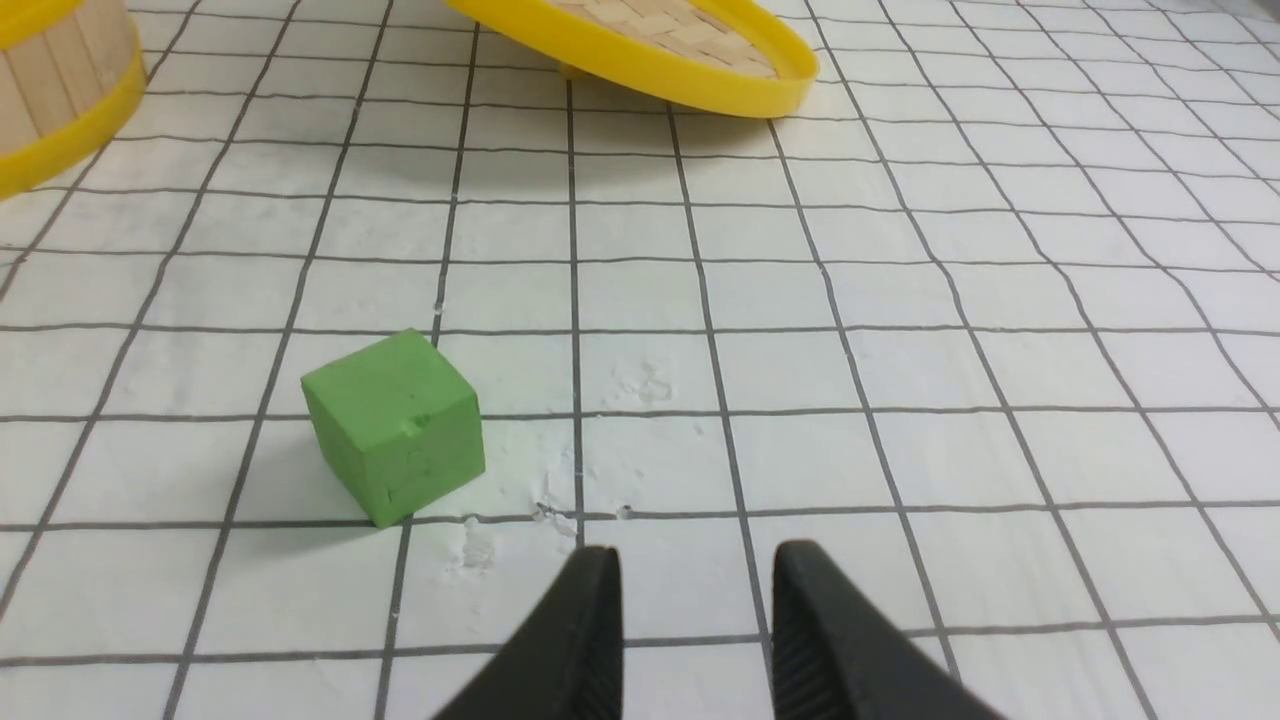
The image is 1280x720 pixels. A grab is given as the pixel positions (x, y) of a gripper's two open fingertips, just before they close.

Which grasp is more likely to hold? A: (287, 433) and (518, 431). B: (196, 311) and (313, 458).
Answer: A

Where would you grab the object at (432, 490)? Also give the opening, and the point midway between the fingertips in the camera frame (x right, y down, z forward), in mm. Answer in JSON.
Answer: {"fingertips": [[305, 500], [485, 408]], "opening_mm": 57, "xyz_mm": [-74, 21, 260]}

